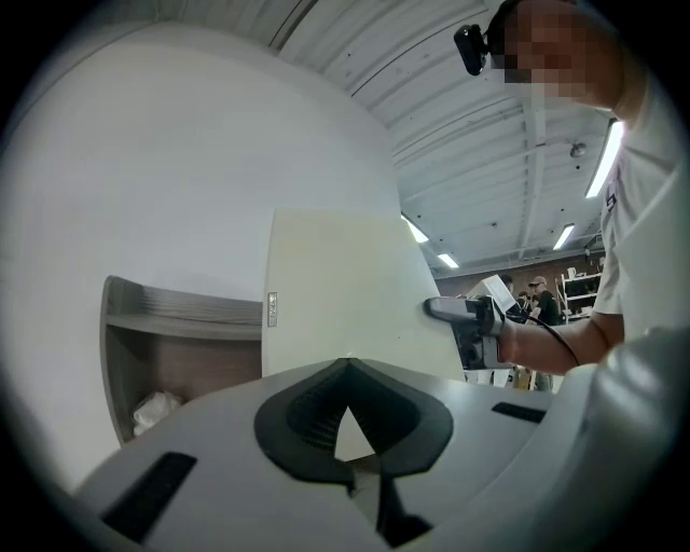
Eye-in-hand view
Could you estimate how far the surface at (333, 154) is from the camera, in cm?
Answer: roughly 63 cm
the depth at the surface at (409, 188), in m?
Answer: roughly 2.01 m
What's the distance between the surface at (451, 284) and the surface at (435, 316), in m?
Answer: roughly 6.01 m
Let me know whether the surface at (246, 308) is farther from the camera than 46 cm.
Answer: no
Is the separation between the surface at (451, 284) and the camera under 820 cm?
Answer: yes
